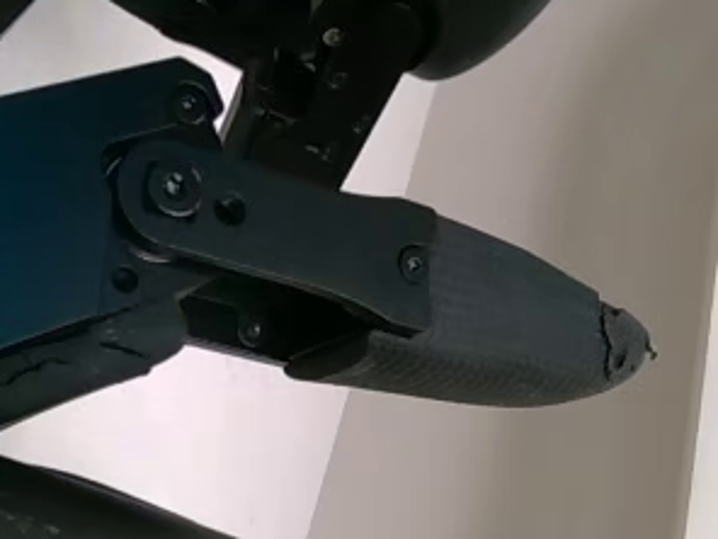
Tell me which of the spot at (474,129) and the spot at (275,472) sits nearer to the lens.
The spot at (275,472) is nearer the lens.
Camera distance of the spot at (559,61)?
1.011 m, roughly.
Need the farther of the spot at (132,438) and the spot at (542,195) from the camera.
The spot at (542,195).
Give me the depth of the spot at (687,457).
Around 0.738 m.
